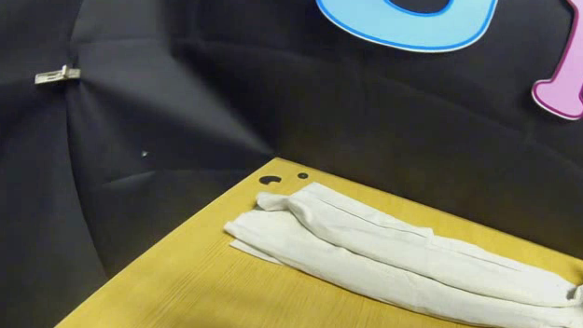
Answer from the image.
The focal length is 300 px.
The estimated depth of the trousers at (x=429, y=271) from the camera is 37.1 cm.
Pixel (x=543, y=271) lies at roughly 36.8 cm from the camera.
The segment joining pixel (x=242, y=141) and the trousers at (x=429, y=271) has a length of 49.6 cm.
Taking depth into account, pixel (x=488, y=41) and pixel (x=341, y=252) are 43.4 cm apart.
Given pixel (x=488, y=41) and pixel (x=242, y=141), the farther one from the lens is pixel (x=242, y=141).
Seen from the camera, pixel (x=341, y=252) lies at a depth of 39.5 cm.
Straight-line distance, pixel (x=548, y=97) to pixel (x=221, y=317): 58.4 cm.
